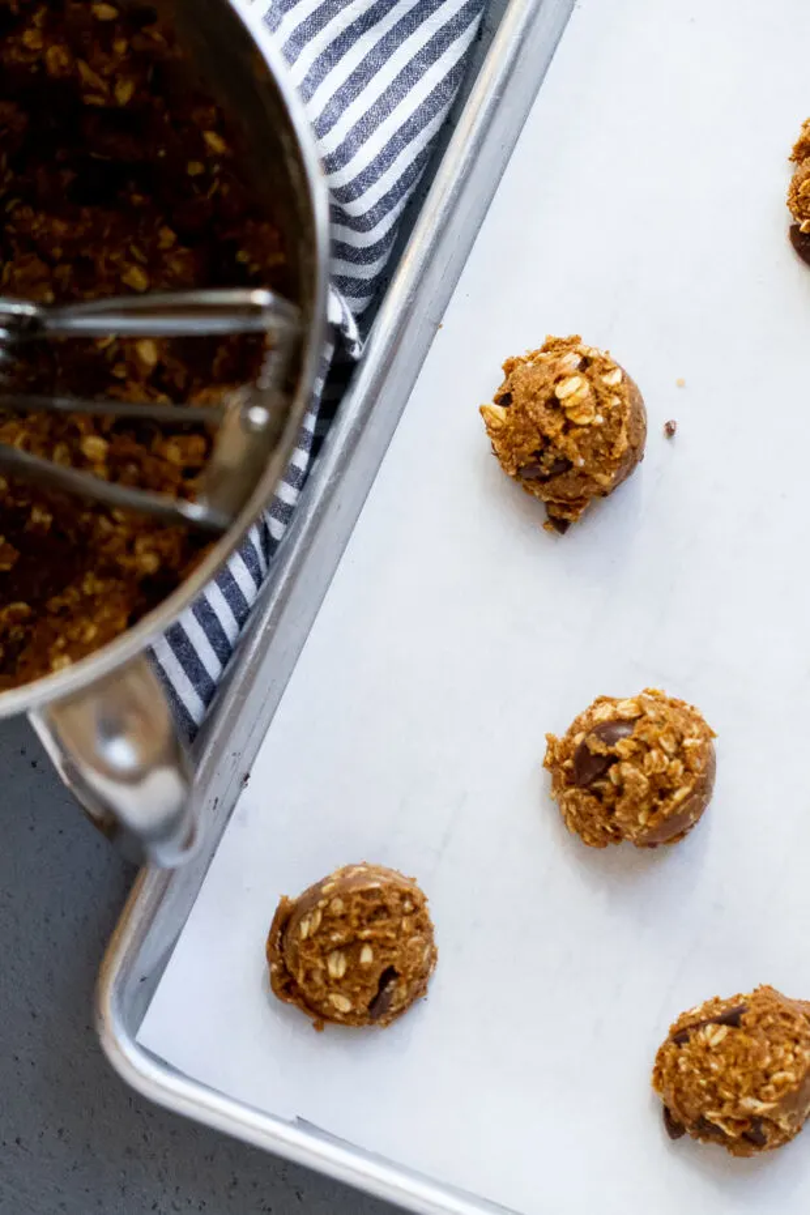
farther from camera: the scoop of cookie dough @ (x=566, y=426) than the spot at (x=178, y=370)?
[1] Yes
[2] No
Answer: [1]
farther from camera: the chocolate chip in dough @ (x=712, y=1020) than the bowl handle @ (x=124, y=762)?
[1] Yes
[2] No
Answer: [1]
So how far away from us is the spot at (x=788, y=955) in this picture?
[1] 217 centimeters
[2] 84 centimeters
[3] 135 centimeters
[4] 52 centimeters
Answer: [4]
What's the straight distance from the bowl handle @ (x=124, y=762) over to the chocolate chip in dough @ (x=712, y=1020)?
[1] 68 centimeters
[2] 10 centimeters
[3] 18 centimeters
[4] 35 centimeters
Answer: [3]
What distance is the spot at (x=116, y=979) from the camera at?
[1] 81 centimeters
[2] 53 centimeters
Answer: [2]
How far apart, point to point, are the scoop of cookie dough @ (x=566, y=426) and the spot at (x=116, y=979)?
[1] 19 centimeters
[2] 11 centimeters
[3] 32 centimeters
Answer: [1]
